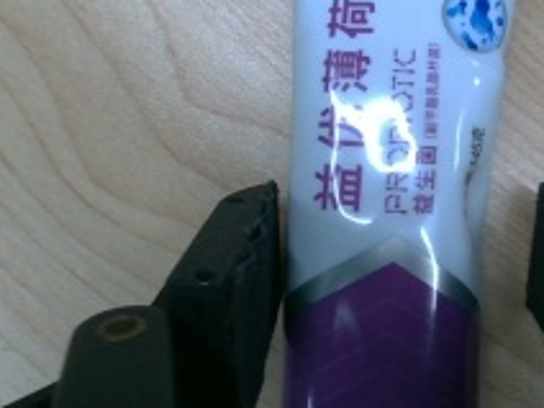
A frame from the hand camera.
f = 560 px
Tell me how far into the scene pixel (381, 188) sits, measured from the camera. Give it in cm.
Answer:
9.1
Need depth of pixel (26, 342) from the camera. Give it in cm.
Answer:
11.9
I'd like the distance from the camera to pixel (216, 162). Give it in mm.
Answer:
114
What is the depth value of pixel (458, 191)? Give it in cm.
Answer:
9.0
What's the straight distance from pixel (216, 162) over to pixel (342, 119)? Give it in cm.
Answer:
3.1
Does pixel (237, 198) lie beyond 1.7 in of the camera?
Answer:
yes
